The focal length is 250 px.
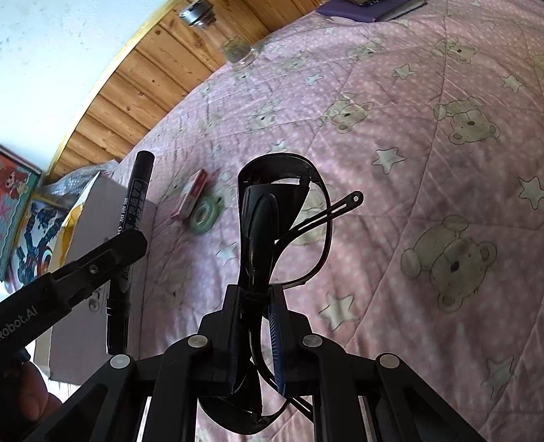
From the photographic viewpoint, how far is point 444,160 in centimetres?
16.2

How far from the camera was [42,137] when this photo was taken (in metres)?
0.585

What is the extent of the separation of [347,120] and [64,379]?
41.2cm

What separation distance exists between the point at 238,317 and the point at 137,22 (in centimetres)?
67.4

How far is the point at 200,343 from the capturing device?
0.074 metres

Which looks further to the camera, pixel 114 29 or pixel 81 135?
pixel 81 135

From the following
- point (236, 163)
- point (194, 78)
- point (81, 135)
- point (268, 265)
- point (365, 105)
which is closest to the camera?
point (268, 265)

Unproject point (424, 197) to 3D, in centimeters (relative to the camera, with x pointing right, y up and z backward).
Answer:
(11.3, 1.8, -16.2)

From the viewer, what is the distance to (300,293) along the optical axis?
0.189 metres

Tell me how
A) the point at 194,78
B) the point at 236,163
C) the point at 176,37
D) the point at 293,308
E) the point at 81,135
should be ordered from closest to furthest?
the point at 293,308 → the point at 236,163 → the point at 176,37 → the point at 194,78 → the point at 81,135

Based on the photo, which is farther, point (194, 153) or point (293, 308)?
point (194, 153)

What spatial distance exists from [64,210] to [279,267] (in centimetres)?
88.8

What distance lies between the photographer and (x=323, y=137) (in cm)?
24.6

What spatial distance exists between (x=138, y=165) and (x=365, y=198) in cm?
16.9

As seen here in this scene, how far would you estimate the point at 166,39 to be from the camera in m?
0.460

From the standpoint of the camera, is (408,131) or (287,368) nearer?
(287,368)

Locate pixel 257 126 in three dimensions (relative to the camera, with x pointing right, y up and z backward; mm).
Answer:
(-18, 127, -326)

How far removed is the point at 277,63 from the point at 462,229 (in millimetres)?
394

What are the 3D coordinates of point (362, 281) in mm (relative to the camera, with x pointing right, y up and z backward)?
(63, -41, -166)

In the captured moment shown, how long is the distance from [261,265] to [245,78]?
0.431m

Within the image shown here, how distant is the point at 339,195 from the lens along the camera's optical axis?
0.208 metres

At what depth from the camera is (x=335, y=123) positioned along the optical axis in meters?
0.246

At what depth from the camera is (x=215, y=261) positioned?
259 mm
